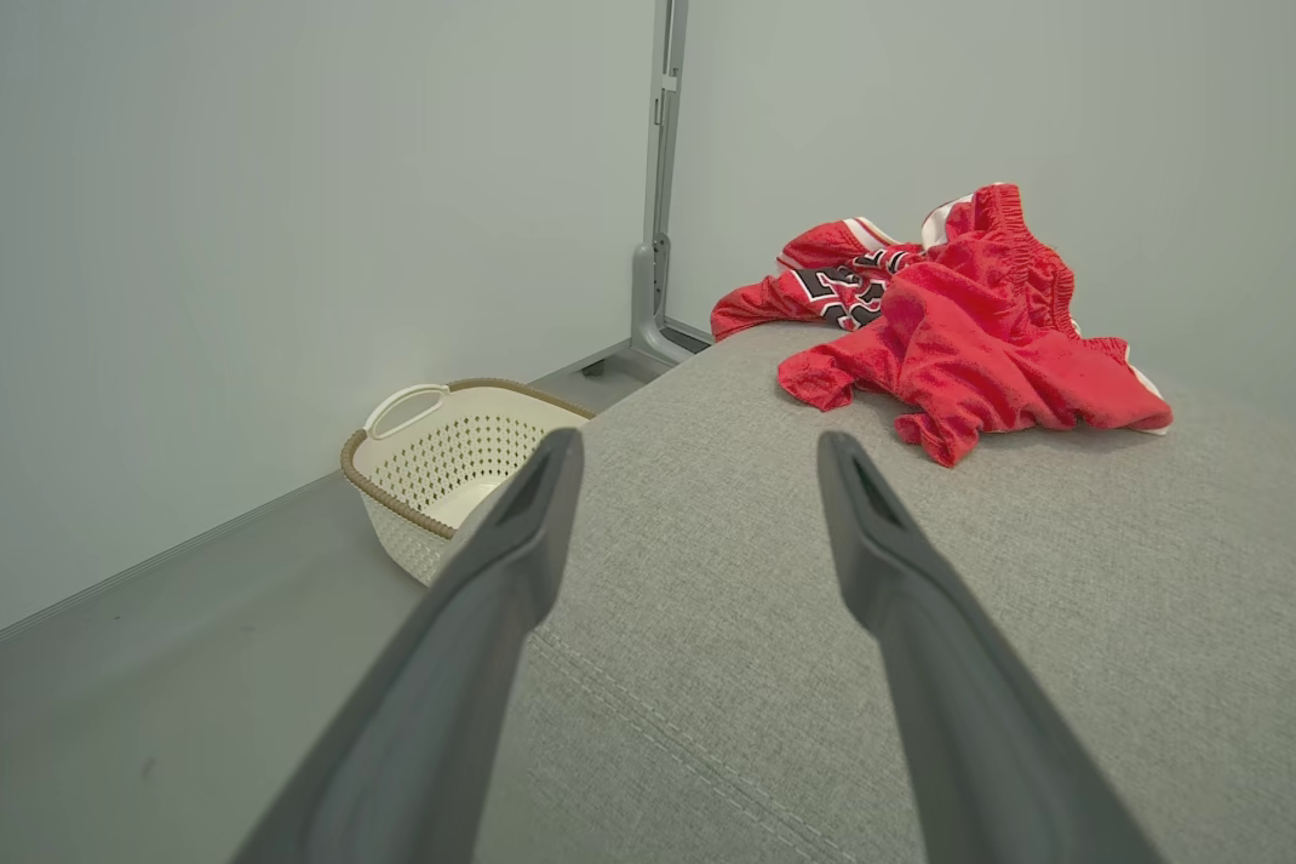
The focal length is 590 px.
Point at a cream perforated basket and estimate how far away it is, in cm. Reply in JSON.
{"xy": [425, 464], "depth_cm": 72.5}
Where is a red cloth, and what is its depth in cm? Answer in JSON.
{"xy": [975, 349], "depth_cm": 32.7}
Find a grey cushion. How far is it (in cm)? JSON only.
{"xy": [1206, 565], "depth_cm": 27.0}
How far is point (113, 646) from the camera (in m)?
0.549
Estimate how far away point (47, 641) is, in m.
0.541
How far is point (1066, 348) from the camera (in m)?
0.357
